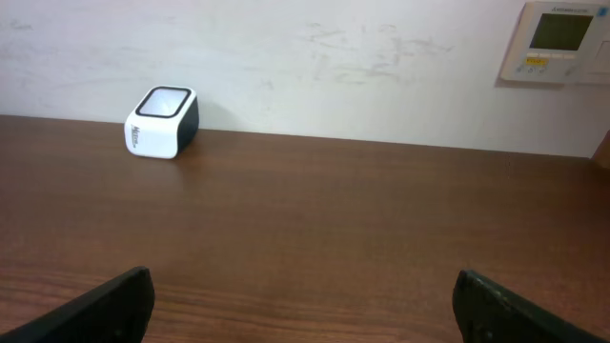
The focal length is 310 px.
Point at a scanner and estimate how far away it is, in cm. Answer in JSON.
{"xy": [163, 121], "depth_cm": 49.3}
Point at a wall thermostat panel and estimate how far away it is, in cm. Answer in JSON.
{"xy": [559, 43], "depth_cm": 51.6}
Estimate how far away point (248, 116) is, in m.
0.618
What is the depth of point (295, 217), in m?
0.398
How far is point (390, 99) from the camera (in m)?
0.584
